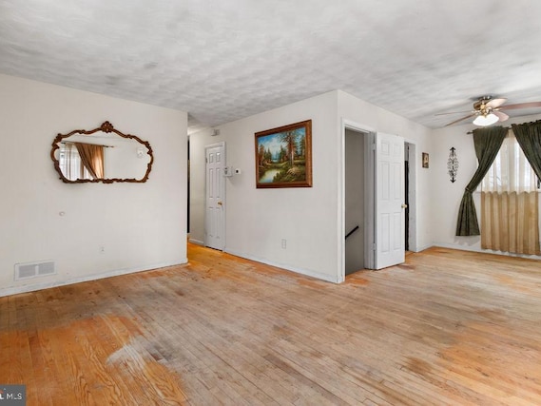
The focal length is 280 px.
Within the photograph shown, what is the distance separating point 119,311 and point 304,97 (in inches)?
139

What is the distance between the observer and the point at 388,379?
6.00 ft

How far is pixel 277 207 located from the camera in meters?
4.60

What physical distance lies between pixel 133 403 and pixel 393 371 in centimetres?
164

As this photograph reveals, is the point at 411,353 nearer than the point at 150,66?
Yes

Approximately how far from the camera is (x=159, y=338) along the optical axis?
2.30 metres

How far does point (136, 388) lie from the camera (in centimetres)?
170

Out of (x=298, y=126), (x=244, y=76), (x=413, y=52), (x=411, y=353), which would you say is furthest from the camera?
(x=298, y=126)

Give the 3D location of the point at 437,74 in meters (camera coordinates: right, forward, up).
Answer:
(1.93, 3.28, 1.48)

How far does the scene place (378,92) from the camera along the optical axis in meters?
3.87

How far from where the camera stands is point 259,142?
15.9ft

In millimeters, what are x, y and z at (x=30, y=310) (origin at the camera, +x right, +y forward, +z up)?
(-2456, 2819, -1101)

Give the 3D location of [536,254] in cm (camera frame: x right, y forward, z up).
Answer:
(477, 514, -92)

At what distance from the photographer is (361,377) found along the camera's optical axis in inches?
73.0

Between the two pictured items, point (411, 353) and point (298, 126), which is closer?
point (411, 353)

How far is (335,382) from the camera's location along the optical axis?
1793mm

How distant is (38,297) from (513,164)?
7.73 meters

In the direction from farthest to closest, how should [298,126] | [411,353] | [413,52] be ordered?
[298,126], [413,52], [411,353]

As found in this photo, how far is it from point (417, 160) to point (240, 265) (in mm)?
4147

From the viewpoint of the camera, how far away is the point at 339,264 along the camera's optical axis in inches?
149

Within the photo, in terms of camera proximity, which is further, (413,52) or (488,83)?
(488,83)

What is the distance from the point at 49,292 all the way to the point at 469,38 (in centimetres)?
516

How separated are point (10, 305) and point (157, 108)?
10.3ft
